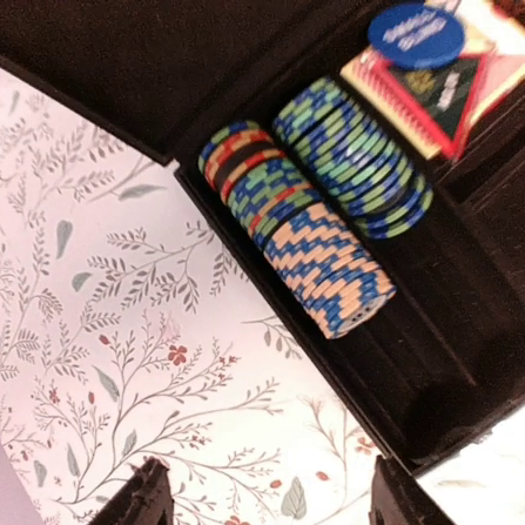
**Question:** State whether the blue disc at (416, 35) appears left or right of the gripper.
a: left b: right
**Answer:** b

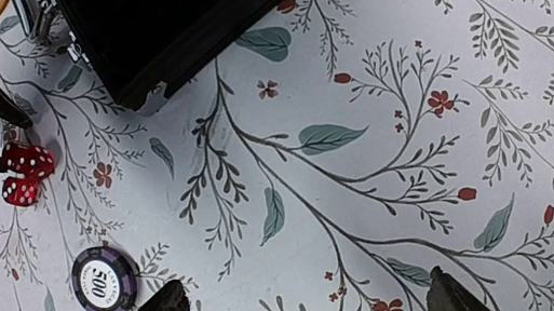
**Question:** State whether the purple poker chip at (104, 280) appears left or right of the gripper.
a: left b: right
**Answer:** a

